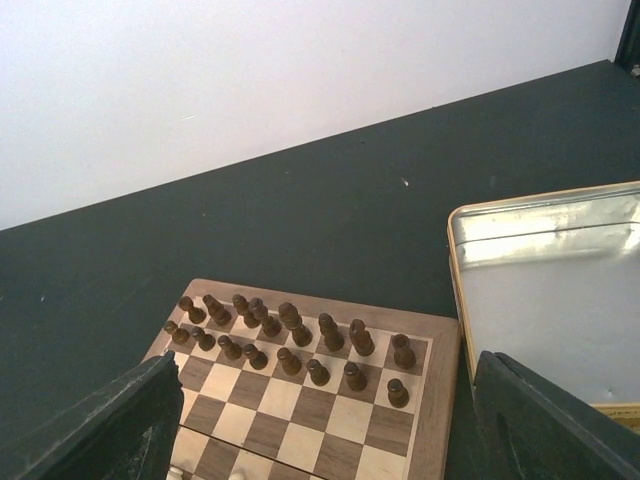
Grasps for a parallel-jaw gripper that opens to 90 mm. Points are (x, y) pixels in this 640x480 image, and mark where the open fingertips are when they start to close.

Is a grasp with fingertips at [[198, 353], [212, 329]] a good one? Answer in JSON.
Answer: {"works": true}

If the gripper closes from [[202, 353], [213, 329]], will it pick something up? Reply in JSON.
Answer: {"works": true}

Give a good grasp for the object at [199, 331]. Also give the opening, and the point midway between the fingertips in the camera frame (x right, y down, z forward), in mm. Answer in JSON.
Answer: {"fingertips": [[199, 352], [210, 329]], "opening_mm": 24, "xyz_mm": [-106, 95, 372]}

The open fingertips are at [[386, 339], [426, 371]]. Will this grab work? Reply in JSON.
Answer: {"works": true}

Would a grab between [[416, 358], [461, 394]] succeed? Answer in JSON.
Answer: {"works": false, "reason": "finger_hits_object"}

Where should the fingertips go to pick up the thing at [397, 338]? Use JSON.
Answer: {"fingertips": [[381, 361], [428, 351]]}

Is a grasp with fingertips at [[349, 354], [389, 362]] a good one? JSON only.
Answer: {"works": false, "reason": "misses"}

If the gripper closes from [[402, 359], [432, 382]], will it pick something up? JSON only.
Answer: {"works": false, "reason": "misses"}

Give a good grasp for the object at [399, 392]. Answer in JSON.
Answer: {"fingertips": [[393, 376], [402, 418]]}

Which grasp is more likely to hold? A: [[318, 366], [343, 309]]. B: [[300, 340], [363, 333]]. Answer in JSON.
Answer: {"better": "A", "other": "blocked"}

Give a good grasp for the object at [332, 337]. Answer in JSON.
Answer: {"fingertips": [[317, 342], [350, 332]]}

